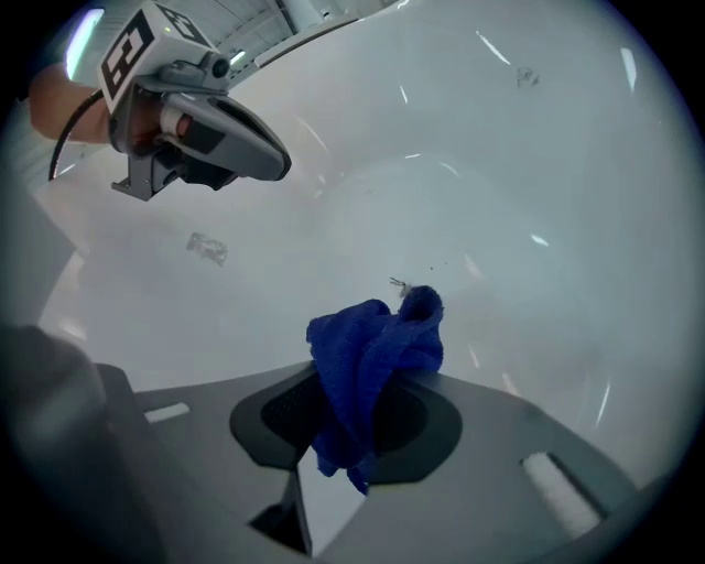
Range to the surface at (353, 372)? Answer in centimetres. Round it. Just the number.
8
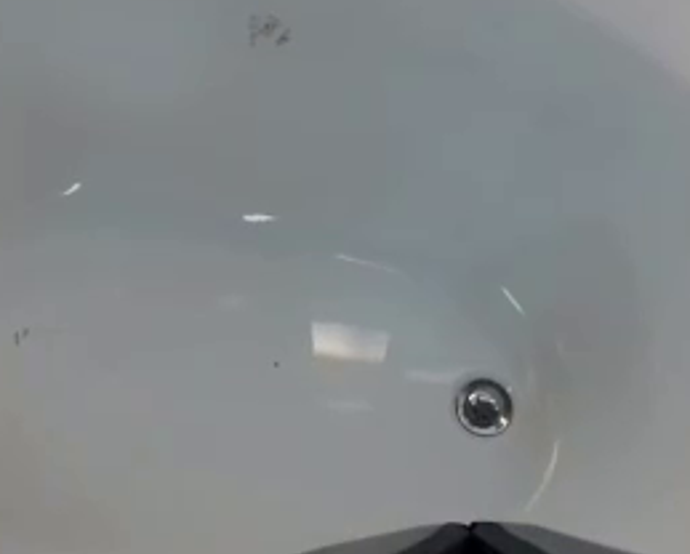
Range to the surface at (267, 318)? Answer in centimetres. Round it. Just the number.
45
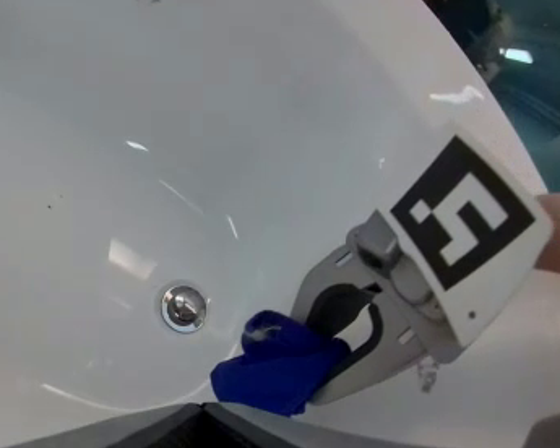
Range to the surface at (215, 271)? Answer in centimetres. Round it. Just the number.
34
